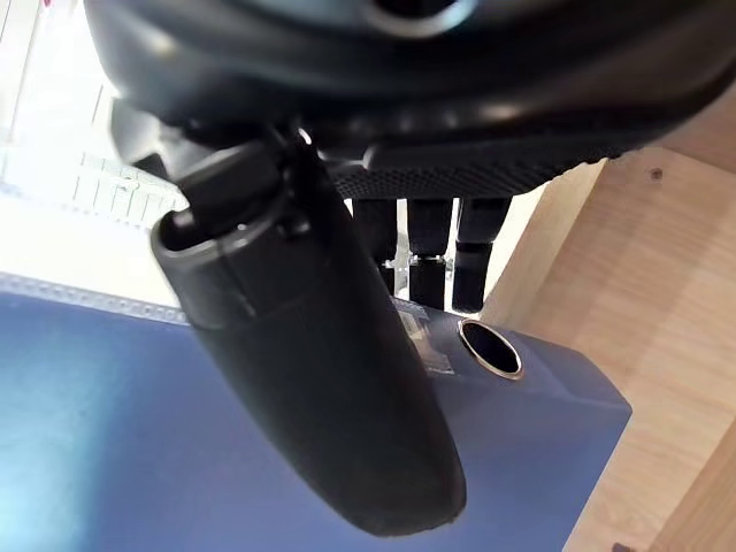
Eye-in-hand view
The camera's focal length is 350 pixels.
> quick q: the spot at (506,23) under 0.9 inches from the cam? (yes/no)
no
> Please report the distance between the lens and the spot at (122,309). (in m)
0.09 metres
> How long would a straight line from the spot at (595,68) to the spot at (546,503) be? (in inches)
5 inches
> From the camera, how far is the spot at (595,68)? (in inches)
2 inches
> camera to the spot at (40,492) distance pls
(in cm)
10 centimetres
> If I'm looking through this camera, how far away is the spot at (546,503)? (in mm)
125 millimetres
